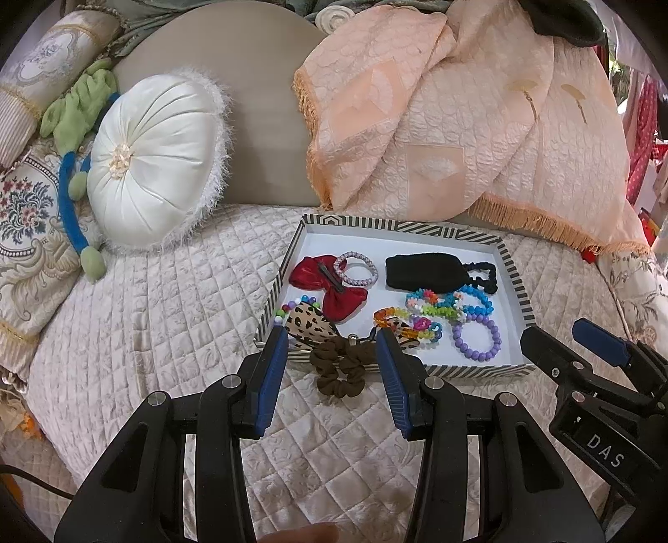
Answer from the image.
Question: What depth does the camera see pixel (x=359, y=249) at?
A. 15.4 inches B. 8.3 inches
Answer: A

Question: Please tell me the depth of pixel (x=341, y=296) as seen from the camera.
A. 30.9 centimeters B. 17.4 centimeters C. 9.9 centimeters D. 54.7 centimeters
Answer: A

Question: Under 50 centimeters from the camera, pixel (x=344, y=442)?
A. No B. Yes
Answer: B

